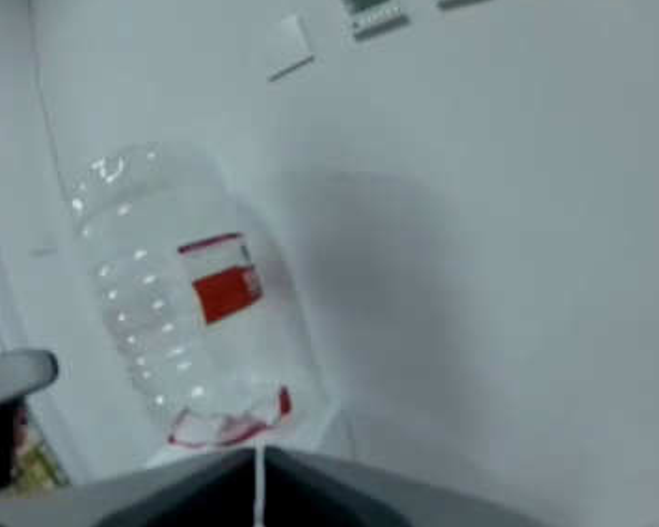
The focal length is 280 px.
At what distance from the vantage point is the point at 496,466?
1.311 ft

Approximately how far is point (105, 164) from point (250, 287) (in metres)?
0.242

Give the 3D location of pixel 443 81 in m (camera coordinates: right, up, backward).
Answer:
(0.164, 0.248, -0.366)

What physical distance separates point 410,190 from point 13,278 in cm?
110.3

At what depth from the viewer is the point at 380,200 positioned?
1.375 ft

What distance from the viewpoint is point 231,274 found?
0.332 meters

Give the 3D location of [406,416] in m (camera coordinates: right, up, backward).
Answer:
(0.144, -0.254, -0.446)

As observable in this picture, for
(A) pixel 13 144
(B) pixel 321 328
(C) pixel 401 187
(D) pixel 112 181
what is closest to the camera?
(D) pixel 112 181

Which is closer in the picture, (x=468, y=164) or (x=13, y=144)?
(x=468, y=164)

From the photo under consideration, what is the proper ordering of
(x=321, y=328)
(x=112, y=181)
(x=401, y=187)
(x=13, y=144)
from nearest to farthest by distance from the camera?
(x=112, y=181)
(x=401, y=187)
(x=321, y=328)
(x=13, y=144)

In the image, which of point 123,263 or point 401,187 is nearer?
point 123,263

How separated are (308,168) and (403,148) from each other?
0.467ft

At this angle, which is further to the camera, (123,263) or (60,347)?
(60,347)

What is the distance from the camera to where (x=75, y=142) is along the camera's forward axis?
1.995ft

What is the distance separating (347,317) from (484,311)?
20.6cm

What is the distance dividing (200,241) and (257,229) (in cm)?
18.5

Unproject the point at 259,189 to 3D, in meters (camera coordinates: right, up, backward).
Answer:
(-0.115, 0.130, -0.472)

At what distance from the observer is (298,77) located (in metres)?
0.420

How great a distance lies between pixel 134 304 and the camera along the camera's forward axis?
27.2cm

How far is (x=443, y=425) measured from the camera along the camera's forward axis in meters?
0.427

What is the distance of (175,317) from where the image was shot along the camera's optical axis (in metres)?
0.279

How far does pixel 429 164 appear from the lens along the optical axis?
0.392 meters

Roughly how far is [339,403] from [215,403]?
0.241 metres
